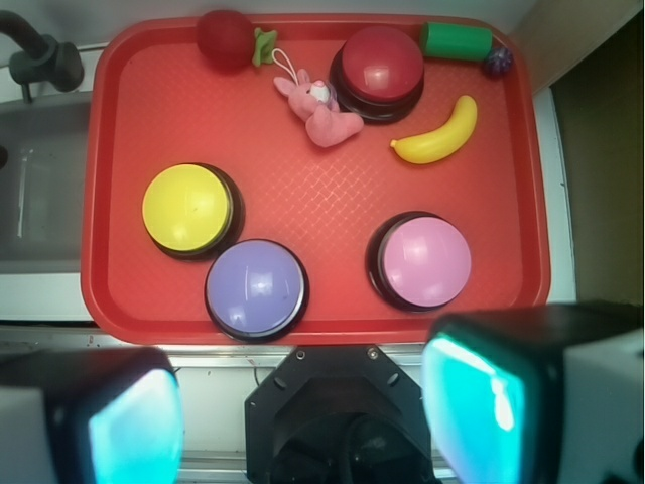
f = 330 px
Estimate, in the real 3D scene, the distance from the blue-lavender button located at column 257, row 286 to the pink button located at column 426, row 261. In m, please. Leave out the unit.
0.134

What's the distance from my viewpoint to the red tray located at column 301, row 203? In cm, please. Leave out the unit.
30.1

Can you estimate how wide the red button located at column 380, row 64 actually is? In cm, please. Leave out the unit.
7.1

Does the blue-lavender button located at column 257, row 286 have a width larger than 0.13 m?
Nope.

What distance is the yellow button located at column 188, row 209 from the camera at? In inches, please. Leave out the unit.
10.3

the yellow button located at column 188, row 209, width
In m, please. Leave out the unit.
0.072

